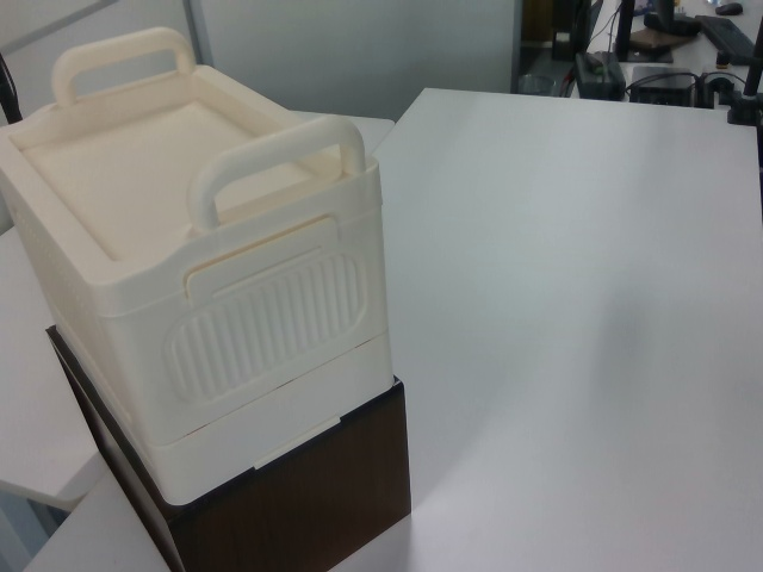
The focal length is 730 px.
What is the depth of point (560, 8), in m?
0.92
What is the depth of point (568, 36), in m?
0.95
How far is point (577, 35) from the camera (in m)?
1.04
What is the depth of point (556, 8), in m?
0.92
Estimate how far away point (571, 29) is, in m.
0.94
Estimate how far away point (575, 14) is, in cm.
93.8
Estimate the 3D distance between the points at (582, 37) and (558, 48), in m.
0.10
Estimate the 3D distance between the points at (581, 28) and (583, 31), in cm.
0.6
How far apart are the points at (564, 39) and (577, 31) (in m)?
0.10
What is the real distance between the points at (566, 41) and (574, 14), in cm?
3.3
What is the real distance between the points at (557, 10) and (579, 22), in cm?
12.5
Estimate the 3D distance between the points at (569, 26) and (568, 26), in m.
0.002
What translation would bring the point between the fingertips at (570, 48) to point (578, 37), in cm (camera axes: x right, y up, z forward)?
2.0, 2.5, 3.0
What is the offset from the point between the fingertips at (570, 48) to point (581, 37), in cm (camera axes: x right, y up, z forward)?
2.3, 2.5, 2.9
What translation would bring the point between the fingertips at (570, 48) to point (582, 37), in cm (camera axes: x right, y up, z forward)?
2.4, 2.5, 2.8
